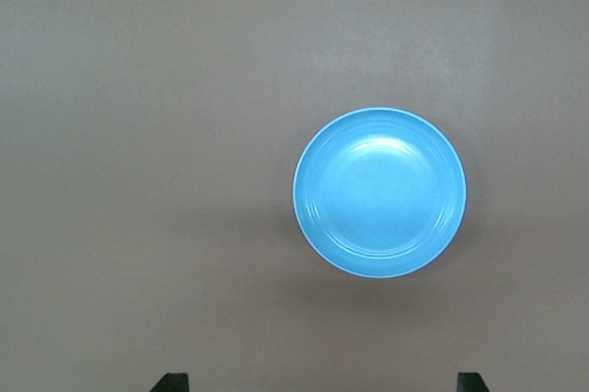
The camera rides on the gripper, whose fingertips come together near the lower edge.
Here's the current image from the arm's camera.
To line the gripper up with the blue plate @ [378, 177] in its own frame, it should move 40 millimetres right and 69 millimetres up.
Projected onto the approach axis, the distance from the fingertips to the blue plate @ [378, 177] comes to 377 millimetres.
